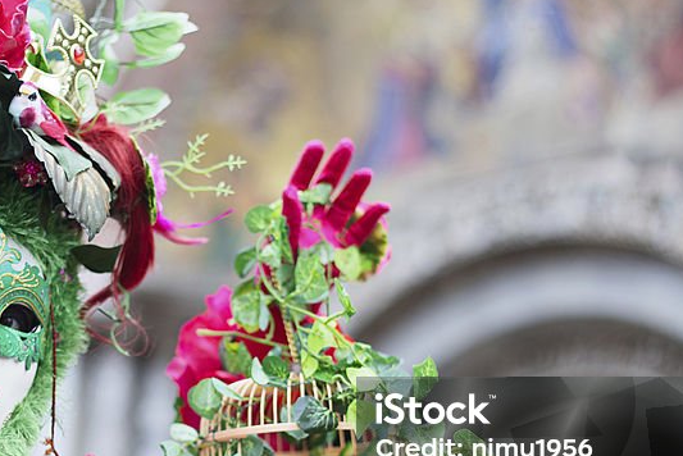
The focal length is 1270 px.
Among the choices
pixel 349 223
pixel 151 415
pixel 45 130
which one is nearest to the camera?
pixel 45 130

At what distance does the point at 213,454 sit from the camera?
1.54m

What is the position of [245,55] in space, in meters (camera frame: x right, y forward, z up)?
(-0.35, 4.67, 0.63)

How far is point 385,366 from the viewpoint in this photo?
5.08ft

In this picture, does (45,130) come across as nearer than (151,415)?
Yes

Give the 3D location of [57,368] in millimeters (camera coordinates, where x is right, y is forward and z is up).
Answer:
(-327, 1437, -161)

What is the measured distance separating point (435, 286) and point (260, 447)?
3.07m

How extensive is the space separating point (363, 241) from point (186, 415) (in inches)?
13.0

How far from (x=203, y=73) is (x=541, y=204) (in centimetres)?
128

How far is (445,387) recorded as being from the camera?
1535mm

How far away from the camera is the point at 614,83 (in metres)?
4.45

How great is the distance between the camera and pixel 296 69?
473cm

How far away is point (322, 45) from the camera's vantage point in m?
4.73

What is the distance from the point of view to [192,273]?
4423 millimetres

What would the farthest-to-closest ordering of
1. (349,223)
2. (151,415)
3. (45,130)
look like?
(151,415), (349,223), (45,130)

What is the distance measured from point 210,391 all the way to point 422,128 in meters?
3.25

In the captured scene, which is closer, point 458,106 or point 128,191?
point 128,191

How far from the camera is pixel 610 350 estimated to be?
4.42m

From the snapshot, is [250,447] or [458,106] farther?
[458,106]

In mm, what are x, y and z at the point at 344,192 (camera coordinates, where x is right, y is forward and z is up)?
(3, 1670, 46)

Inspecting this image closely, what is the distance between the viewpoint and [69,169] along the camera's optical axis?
1302mm

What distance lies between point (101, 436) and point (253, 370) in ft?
8.82

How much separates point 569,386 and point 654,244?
2.56 metres
